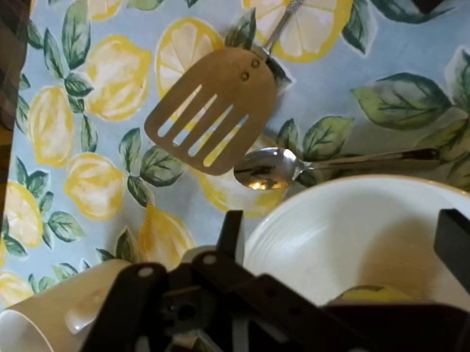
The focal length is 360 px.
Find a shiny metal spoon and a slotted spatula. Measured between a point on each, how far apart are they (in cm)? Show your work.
Shiny metal spoon: pixel (269, 169), depth: about 23.6 cm
Slotted spatula: pixel (231, 74), depth: about 24.2 cm
Offset in the image plane: about 6.9 cm
Depth offset = 24.2 - 23.6 = 0.6 cm
Distance = sqrt(offset in the image plane^2 + depth offset^2) = sqrt(6.9^2 + 0.6^2) = 6.9 cm
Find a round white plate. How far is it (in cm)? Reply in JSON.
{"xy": [342, 238], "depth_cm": 23.7}
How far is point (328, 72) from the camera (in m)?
0.226
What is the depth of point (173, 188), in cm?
30.0
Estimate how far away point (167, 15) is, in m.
0.268
